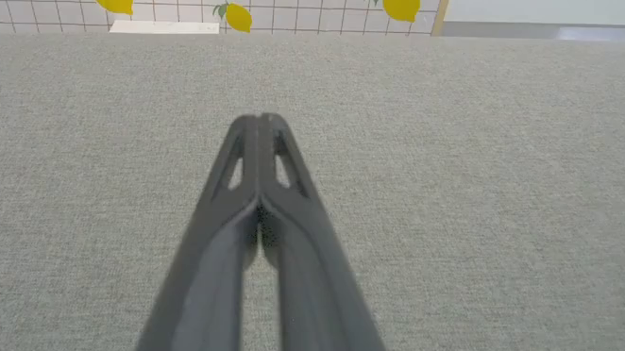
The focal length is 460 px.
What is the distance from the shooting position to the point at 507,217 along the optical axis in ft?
0.883

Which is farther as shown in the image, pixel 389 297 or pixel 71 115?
pixel 71 115

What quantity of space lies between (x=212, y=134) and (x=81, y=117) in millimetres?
94

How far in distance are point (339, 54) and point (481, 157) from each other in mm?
158

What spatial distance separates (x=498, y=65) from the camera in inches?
16.14

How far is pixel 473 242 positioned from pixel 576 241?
0.055m

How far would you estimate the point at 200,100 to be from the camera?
32.0 cm

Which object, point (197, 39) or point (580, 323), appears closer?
point (580, 323)

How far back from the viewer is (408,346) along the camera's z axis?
211 mm

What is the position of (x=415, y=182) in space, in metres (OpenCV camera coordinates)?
(0.058, 0.003, 0.280)

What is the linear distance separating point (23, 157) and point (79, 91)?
0.248 feet

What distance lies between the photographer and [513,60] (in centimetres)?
42.3

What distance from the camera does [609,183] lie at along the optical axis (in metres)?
0.301

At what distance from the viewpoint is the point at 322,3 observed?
91.0 centimetres

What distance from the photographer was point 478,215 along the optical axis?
0.267 meters

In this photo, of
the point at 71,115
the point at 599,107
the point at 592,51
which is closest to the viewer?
the point at 71,115

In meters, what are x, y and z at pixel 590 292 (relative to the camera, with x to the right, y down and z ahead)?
(0.128, 0.053, 0.242)

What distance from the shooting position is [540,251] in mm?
256

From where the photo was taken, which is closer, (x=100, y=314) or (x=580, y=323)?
(x=100, y=314)

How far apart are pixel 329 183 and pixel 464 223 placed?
0.073 meters

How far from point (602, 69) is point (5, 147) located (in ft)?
1.566

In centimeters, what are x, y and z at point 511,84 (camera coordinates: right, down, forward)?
(15.6, -7.4, 38.3)

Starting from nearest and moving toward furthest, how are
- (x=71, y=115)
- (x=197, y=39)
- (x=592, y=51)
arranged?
1. (x=71, y=115)
2. (x=197, y=39)
3. (x=592, y=51)
